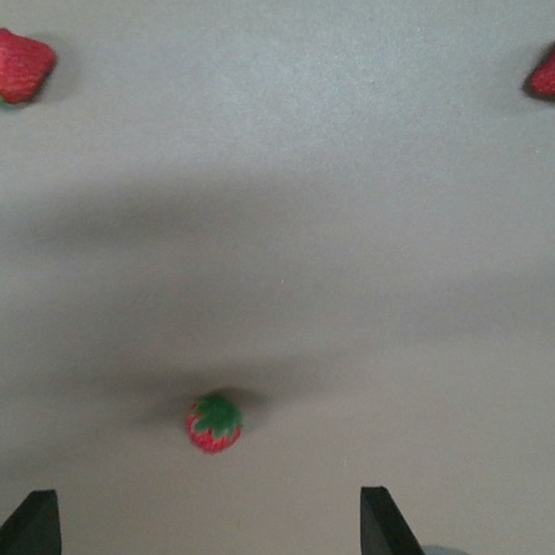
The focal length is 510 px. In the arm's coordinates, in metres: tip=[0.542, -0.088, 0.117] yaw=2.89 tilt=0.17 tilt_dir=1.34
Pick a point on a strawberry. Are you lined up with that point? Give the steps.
Strawberry: at (9, 64)
Spot straight below the gripper: (221, 353)
Gap right in the picture ≈ -0.088 m
Gap up in the picture ≈ 0.145 m
Picture right, in the arm's axes = (cos(yaw), sin(yaw)) = (cos(2.89), sin(2.89)) = (-0.969, 0.249)
Picture up, in the arm's axes = (-sin(yaw), cos(yaw)) = (-0.249, -0.969)
Move = gap right × picture right + gap up × picture up = -0.088 × (-0.969, 0.249) + 0.145 × (-0.249, -0.969) = (0.049, -0.162) m
New position = tip + move = (0.542, -0.088) + (0.049, -0.162) = (0.591, -0.250) m
Length of the move = √(0.049² + (-0.162)²) = 0.169 m
Lined up (within 0.02 m)? 0.169 ≥ 0.02, so no
